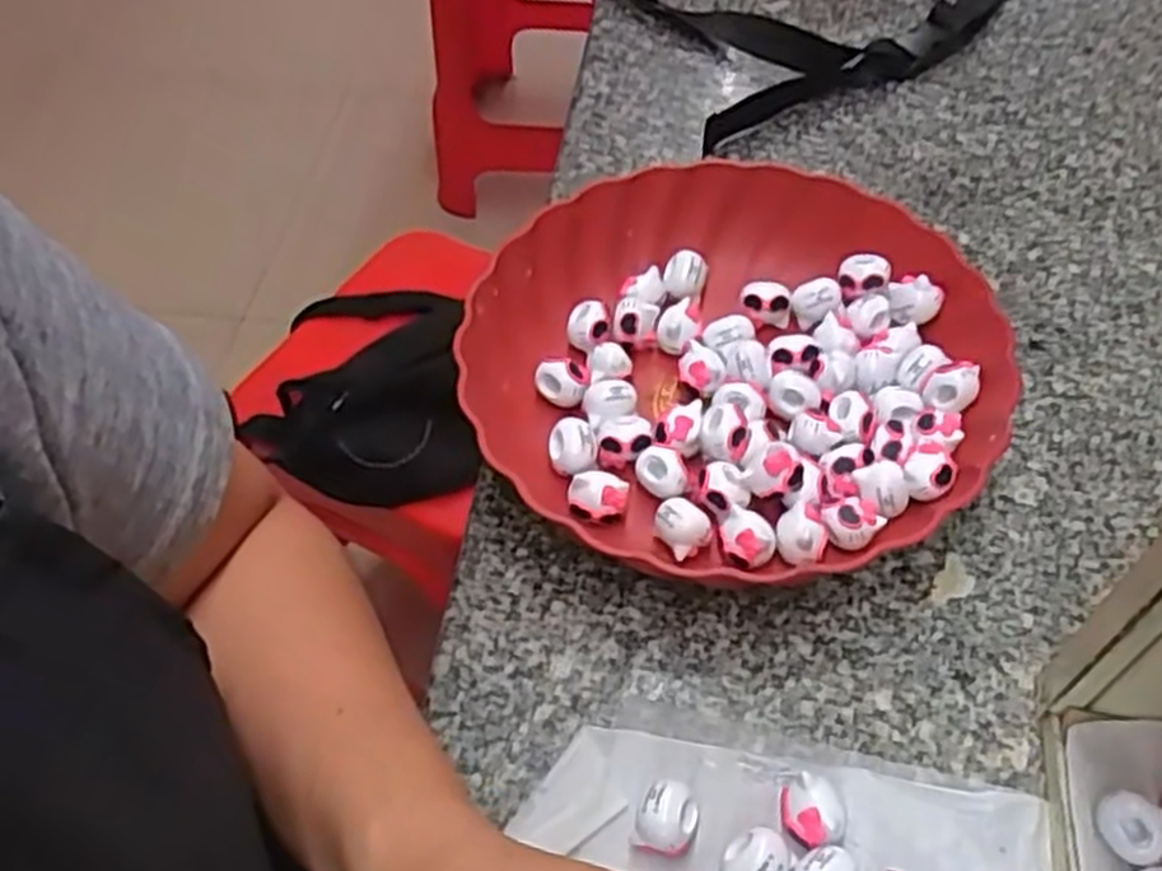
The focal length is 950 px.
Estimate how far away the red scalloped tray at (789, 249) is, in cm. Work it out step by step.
Edge pixels: (458, 374), (1019, 374)
True span: about 26.5 cm
Span in the image = 1019 - 458 = 561 px
Depth = focal length * true span / span in the image = 950 * 26.5 / 561 = 44.9 cm
